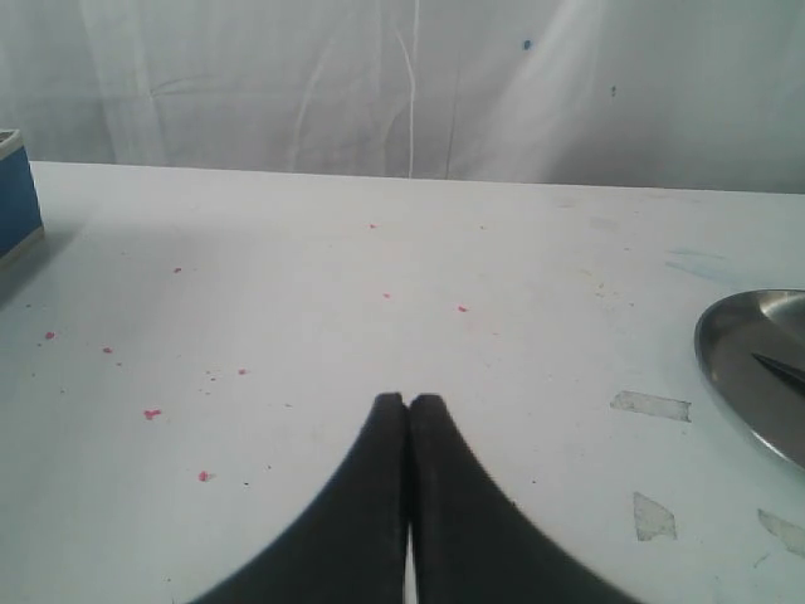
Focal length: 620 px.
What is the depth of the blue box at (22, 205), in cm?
49.1
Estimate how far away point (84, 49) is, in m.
0.707
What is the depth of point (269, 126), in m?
0.759
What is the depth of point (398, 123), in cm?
76.0
